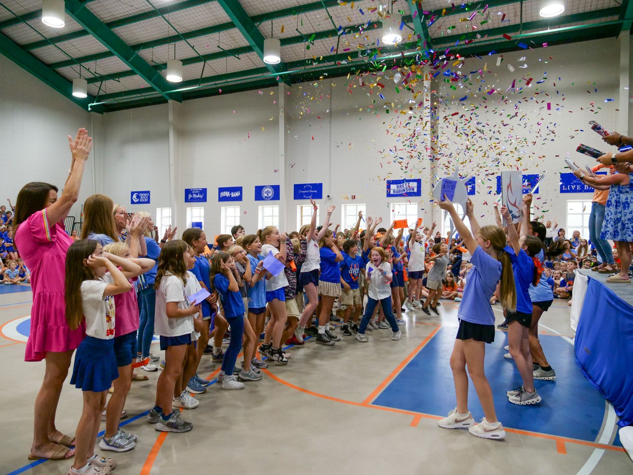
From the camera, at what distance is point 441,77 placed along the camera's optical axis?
13891 millimetres

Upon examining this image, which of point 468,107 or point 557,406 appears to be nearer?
point 557,406

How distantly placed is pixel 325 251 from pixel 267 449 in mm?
3434

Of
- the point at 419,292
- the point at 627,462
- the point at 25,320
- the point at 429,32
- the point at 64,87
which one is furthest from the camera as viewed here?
the point at 64,87

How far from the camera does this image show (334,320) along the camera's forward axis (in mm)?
7691

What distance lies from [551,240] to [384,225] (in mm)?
5685

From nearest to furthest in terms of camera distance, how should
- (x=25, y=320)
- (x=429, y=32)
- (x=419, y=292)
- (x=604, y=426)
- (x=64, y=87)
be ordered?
1. (x=604, y=426)
2. (x=25, y=320)
3. (x=419, y=292)
4. (x=429, y=32)
5. (x=64, y=87)

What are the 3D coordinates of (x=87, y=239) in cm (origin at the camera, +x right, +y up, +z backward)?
(-144, -1, -256)

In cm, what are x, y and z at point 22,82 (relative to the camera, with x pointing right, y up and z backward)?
(-1224, 645, -1692)

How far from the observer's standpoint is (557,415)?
11.5 ft

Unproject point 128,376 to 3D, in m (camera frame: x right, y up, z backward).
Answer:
(-1.32, -0.98, -2.86)

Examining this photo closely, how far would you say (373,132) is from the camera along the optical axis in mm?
15203

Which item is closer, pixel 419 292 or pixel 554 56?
pixel 419 292

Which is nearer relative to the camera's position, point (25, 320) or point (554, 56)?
point (25, 320)

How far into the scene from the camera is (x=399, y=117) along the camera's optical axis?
14.6 meters

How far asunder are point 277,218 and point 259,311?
41.6ft

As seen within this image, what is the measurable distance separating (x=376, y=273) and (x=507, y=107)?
10.1 meters

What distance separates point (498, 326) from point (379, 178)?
9.11 m

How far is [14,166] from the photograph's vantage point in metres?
16.7

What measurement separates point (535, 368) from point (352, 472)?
9.62 feet

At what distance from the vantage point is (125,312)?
2859mm

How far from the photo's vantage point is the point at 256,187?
17281mm

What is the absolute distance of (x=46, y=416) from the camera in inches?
106
